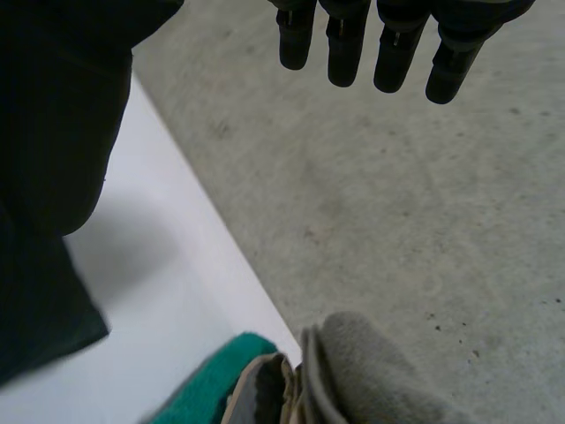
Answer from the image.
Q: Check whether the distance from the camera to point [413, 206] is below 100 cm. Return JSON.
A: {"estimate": true}
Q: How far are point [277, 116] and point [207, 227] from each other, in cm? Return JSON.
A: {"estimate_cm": 19.1}
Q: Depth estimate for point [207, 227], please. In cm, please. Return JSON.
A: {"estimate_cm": 47.3}
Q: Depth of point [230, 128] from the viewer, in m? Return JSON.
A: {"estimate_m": 0.521}
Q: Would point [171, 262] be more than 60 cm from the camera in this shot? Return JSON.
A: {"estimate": false}
